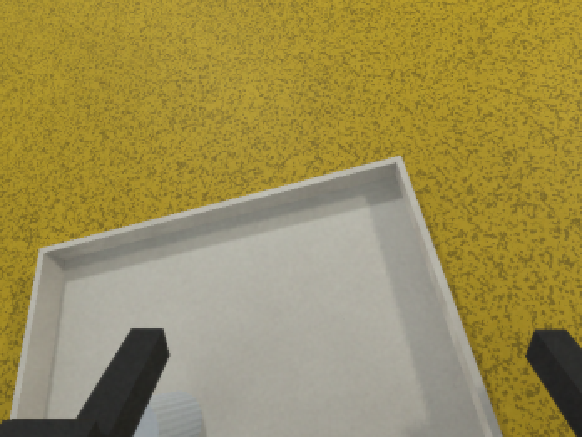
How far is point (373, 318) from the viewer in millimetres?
144

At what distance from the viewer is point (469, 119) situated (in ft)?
0.546

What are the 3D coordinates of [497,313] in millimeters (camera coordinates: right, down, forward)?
(82, 37, 136)

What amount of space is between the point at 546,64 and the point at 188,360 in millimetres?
224

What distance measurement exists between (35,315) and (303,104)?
162 millimetres

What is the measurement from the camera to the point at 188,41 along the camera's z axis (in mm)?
236

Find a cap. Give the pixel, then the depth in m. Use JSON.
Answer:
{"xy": [163, 434], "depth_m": 0.123}

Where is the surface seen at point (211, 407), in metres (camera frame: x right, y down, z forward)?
(-0.031, 0.073, 0.148)

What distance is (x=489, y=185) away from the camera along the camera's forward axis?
153 millimetres

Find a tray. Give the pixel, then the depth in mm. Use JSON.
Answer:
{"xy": [281, 350], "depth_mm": 149}

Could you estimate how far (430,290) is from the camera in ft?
0.465

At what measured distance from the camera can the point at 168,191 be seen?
0.638 feet

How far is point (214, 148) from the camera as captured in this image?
0.198 metres

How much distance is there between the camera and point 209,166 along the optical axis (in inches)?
7.64
